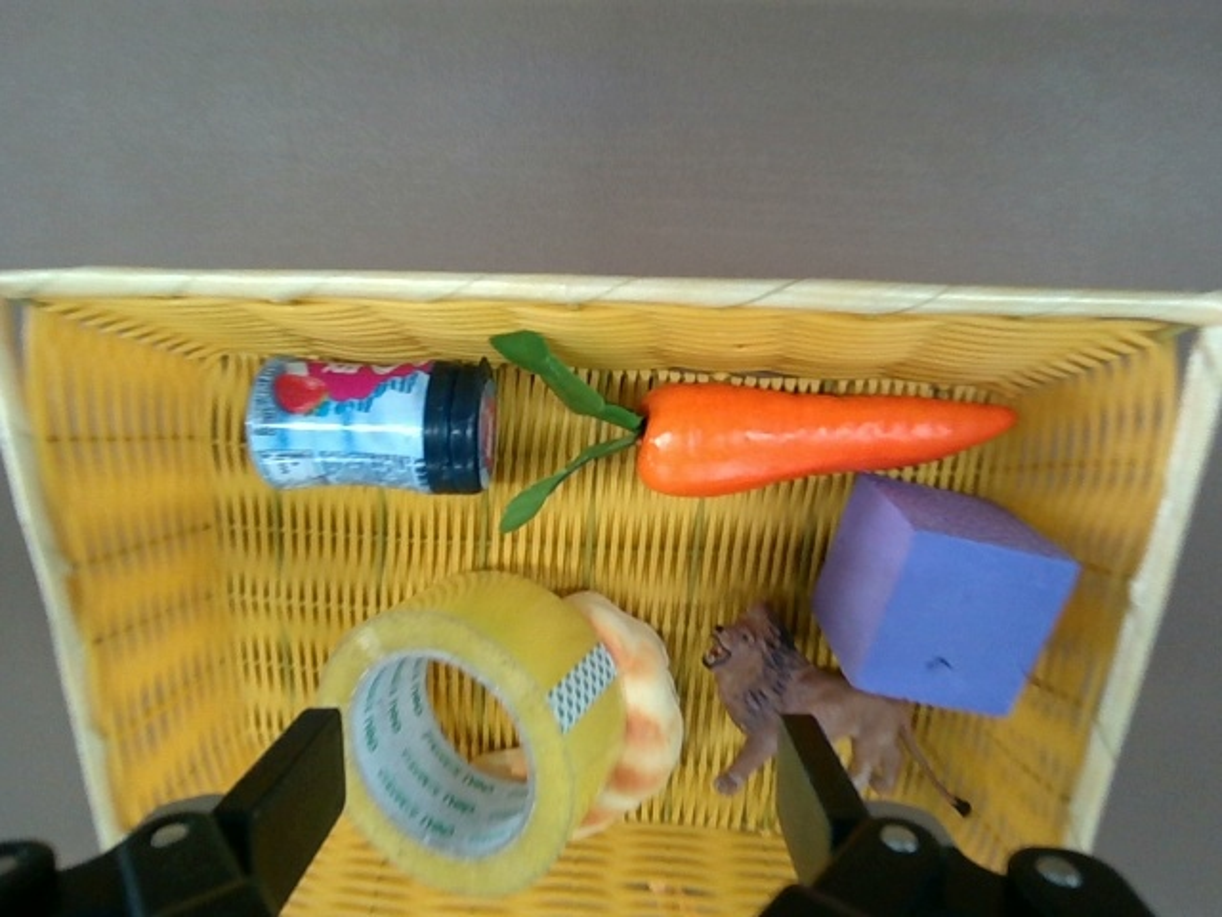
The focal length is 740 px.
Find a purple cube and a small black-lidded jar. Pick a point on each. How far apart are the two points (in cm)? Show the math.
Purple cube: at (940, 595), depth: about 24.7 cm
Small black-lidded jar: at (375, 426), depth: about 24.9 cm
Difference in the image plane: about 19.8 cm
Depth difference = 24.9 - 24.7 = 0.2 cm
Distance = sqrt(difference in the image plane^2 + depth difference^2) = sqrt(19.8^2 + 0.2^2) = 19.8 cm
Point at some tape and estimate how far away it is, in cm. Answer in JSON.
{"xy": [474, 734], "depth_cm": 34.0}
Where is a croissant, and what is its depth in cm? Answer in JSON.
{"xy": [638, 711], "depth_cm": 29.6}
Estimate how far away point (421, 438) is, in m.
0.250
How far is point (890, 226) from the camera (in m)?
0.275
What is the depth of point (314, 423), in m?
0.249
